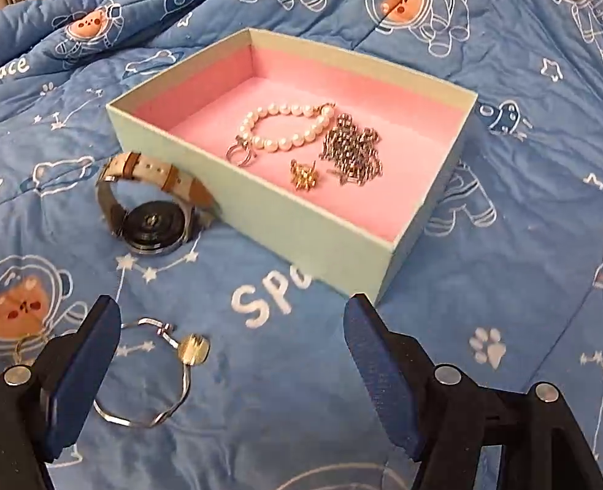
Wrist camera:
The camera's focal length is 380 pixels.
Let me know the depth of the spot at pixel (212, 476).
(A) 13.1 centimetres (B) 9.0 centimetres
A
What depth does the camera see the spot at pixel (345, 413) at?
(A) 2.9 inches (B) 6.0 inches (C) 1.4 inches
B
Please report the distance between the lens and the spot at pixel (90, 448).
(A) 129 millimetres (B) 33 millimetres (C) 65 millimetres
A
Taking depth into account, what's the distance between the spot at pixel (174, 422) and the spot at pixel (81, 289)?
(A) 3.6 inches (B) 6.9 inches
A
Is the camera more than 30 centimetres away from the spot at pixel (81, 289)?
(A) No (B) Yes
A
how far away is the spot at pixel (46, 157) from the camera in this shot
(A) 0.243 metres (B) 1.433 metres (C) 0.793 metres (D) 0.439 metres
A
